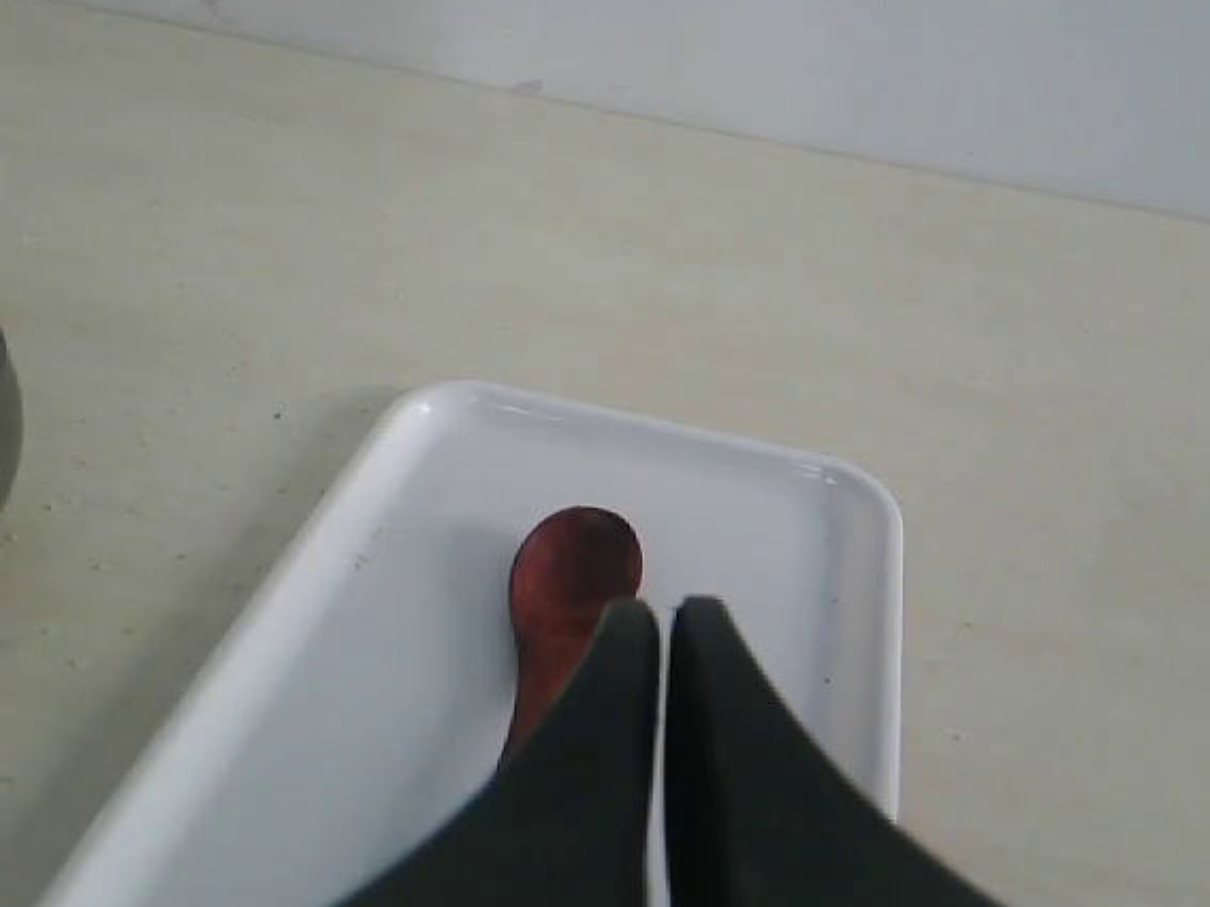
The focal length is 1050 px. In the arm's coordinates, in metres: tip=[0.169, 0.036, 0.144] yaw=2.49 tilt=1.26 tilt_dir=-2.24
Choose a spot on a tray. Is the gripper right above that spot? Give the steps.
Tray: at (425, 630)
Going straight down, the gripper lands: below the image
Error right in the image ≈ -0.066 m
Error up in the image ≈ 0.147 m
Image right, in the arm's axes = (cos(yaw), sin(yaw)) = (cos(2.49), sin(2.49)) = (-0.795, 0.606)
Image up, in the arm's axes = (-sin(yaw), cos(yaw)) = (-0.606, -0.795)
Move = error right × image right + error up × image up = -0.066 × (-0.795, 0.606) + 0.147 × (-0.606, -0.795) = (-0.037, -0.157) m
Goal = tip + move = (0.169, 0.036) + (-0.037, -0.157) = (0.132, -0.121) m
Distance to move = √((-0.037)² + (-0.157)²) = 0.161 m
Lined up (within 0.02 m)? 0.161 ≥ 0.02, so no
